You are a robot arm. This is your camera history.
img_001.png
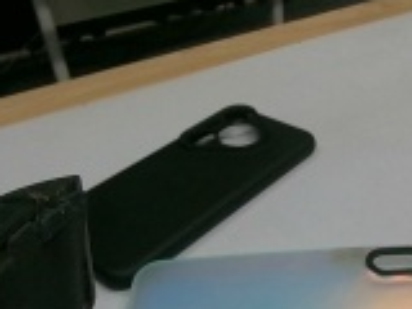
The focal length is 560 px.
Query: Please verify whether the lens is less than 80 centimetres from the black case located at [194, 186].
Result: yes
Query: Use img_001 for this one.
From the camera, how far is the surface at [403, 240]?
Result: 28.1 centimetres
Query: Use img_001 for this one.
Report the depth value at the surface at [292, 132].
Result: 36.7 centimetres
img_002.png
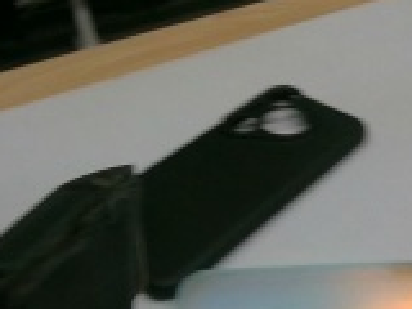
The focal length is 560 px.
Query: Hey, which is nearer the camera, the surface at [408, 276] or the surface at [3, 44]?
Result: the surface at [408, 276]
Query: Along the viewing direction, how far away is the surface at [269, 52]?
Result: 43.0 centimetres
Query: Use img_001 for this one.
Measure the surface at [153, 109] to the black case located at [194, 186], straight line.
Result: 12.3 centimetres
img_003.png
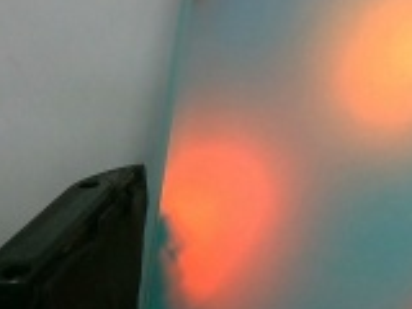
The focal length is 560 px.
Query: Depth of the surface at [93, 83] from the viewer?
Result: 12.6 centimetres
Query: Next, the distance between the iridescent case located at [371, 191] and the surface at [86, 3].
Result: 7.9 centimetres
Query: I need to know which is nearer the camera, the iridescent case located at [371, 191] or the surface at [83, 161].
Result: the iridescent case located at [371, 191]
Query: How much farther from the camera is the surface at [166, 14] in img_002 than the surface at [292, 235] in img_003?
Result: 190.2 centimetres
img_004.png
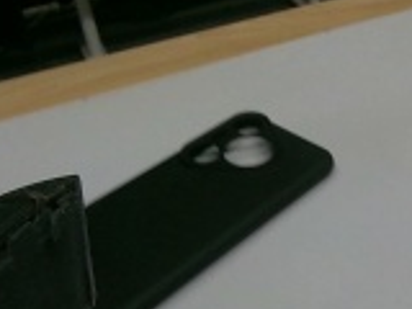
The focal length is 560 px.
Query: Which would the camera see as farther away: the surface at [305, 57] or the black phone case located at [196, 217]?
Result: the surface at [305, 57]
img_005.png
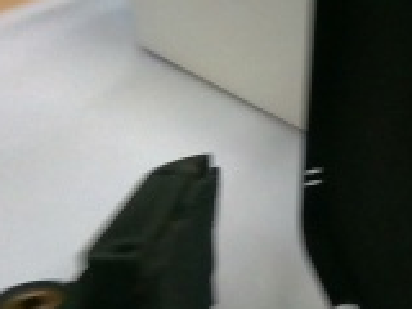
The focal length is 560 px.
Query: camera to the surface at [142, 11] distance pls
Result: 37.4 centimetres
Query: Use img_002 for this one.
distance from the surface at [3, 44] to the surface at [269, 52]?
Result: 166.5 centimetres
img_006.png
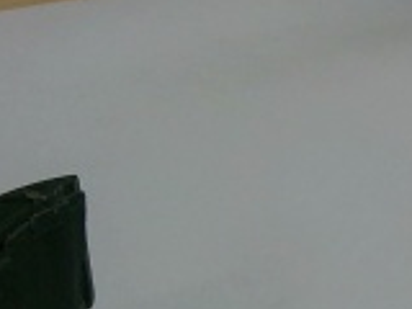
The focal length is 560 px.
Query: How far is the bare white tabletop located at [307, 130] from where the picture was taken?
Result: 27.2 centimetres
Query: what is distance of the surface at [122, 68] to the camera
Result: 33.5 centimetres
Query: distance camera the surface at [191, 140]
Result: 27.4 centimetres
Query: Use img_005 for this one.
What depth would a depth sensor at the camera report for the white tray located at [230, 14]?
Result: 31.7 centimetres
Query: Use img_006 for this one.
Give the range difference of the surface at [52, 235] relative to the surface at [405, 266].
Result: -11.6 centimetres
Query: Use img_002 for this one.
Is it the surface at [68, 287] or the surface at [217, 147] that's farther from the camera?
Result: the surface at [217, 147]
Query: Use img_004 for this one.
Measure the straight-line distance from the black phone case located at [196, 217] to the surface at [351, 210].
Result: 8.1 centimetres
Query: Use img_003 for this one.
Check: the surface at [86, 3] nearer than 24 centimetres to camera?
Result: yes
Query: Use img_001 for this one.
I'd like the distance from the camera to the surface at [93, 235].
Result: 30.5 centimetres
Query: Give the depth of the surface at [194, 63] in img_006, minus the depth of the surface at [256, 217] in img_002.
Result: 5.4 centimetres
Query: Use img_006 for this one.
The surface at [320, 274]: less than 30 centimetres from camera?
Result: yes
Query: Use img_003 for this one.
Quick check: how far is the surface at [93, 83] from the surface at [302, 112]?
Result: 5.1 centimetres
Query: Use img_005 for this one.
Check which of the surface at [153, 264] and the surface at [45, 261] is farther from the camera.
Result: the surface at [45, 261]
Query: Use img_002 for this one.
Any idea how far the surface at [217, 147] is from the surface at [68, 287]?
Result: 25.2 centimetres
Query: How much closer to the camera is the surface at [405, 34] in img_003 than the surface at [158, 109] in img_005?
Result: 25.8 centimetres
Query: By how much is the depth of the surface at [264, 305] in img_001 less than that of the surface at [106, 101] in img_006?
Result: 5.8 centimetres
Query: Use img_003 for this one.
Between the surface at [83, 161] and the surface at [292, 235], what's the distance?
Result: 5.1 centimetres
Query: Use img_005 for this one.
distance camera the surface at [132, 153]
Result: 32.3 centimetres
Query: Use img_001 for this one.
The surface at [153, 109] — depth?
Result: 43.8 centimetres
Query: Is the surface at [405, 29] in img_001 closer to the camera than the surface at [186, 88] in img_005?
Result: no
